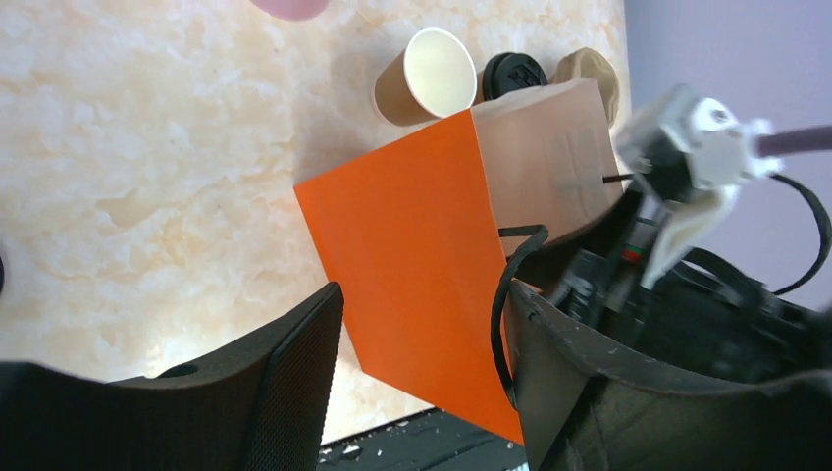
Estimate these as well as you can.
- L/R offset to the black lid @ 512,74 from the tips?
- Right: 0.097m.
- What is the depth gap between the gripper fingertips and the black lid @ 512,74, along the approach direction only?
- 0.349m.
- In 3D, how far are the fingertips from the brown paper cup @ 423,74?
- 0.310m.
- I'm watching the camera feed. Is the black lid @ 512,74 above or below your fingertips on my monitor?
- Above.
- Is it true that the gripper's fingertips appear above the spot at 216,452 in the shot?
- Yes.
